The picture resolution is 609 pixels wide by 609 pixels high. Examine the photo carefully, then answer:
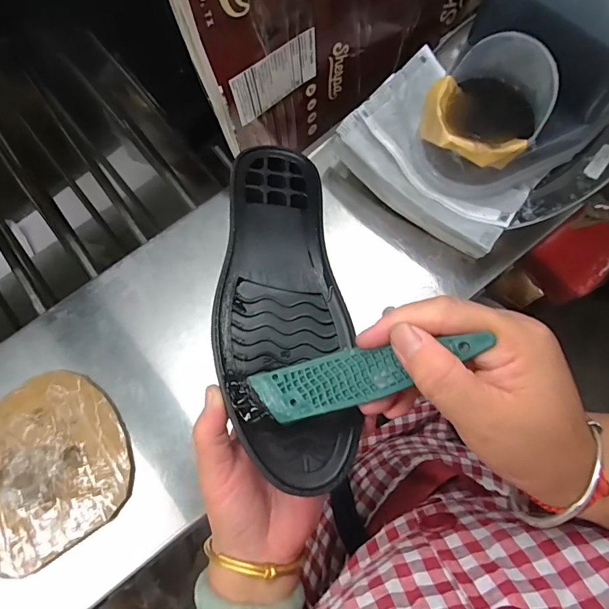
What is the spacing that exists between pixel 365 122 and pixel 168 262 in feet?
0.754

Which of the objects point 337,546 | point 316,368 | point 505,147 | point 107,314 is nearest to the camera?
point 316,368

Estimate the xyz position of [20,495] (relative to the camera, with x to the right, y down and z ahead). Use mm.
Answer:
(-235, 158, 359)

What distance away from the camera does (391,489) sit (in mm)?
389

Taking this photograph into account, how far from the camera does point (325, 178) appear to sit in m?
0.469

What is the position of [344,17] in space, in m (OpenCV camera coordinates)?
(0.031, -0.227, 0.343)

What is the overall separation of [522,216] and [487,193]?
0.037 meters

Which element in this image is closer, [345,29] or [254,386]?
[254,386]

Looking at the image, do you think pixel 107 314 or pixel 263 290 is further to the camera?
pixel 107 314

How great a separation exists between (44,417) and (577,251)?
70.7 centimetres

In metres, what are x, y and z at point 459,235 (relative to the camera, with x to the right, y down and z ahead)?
(0.134, -0.060, 0.375)

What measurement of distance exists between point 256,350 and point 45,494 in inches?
9.49

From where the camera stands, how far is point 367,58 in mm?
417

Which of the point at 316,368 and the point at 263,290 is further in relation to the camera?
the point at 263,290

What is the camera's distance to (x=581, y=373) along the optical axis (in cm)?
122.7

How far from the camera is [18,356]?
0.412 meters

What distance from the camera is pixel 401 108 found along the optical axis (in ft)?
1.356

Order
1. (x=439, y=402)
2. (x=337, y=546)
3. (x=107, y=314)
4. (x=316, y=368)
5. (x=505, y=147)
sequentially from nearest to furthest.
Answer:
(x=439, y=402) < (x=316, y=368) < (x=505, y=147) < (x=337, y=546) < (x=107, y=314)

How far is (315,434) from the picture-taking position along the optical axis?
0.850ft

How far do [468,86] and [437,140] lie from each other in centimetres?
6.3

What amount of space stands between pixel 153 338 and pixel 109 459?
113 millimetres

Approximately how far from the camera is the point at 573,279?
65.1cm

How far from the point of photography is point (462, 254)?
0.418 meters
